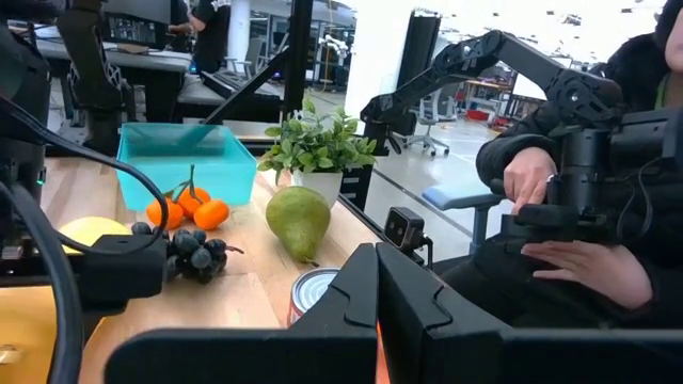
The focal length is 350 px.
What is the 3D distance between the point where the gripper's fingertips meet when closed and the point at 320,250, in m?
0.34

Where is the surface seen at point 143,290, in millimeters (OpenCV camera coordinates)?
(-111, 53, 189)

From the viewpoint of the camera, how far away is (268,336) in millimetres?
34

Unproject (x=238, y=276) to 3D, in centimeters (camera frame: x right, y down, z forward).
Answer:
(-11.3, 8.7, 36.8)

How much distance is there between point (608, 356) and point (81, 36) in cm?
65.8

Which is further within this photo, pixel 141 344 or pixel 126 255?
pixel 126 255

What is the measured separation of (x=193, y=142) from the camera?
26.73 inches

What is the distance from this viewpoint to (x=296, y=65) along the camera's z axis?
72.1cm

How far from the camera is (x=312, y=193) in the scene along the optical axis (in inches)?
16.76

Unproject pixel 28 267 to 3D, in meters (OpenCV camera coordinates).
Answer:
(-0.169, 0.039, 0.183)

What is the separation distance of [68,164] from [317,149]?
0.43 metres

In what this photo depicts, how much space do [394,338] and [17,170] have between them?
0.20 metres

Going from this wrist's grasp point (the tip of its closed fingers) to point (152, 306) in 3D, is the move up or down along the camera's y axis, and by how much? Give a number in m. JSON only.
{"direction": "down", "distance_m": 0.082}

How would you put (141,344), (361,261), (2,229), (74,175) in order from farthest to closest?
1. (74,175)
2. (2,229)
3. (361,261)
4. (141,344)

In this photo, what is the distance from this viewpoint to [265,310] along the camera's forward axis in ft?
1.07

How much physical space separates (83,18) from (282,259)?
1.440 ft

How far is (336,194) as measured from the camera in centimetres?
53.0

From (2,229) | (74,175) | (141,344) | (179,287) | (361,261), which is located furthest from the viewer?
(74,175)

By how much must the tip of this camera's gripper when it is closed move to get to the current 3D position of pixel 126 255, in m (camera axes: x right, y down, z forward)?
(-0.126, 0.013, 0.073)

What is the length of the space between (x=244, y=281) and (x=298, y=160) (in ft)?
0.60

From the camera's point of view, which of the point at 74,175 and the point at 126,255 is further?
the point at 74,175

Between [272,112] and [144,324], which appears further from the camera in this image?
[272,112]

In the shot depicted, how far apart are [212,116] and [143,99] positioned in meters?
0.36

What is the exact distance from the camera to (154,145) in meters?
0.65

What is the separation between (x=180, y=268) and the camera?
329 mm

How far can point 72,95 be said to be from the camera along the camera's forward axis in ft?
1.89

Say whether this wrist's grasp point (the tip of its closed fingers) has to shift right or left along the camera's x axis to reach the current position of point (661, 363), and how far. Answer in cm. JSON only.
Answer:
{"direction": "right", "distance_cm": 2.3}
